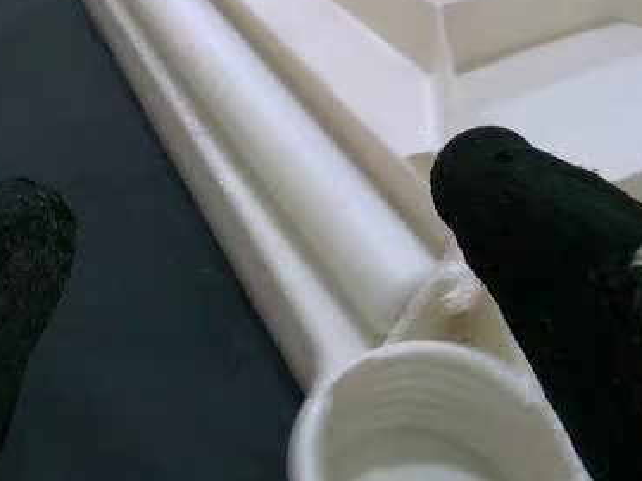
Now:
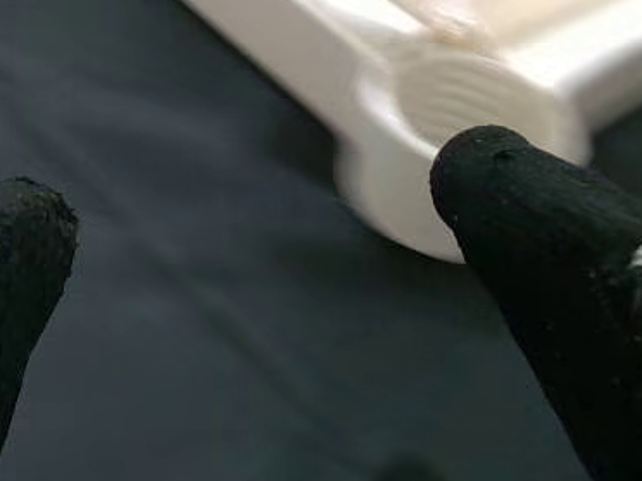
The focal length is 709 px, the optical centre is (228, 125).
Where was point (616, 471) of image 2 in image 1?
on the gripper
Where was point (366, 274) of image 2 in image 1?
out of view
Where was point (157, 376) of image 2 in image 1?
out of view
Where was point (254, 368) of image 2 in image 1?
out of view
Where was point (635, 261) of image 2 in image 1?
on the gripper
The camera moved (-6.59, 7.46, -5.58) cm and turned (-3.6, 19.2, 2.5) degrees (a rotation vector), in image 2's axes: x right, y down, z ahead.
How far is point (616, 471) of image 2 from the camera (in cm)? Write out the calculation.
Same point in image 1: it moves with the camera, so can't triangulate
Depth by eye ≈ 6.7 cm
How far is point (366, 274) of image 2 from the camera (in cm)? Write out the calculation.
Same point in image 1: out of view, so can't triangulate
Depth by eye ≈ 18.6 cm
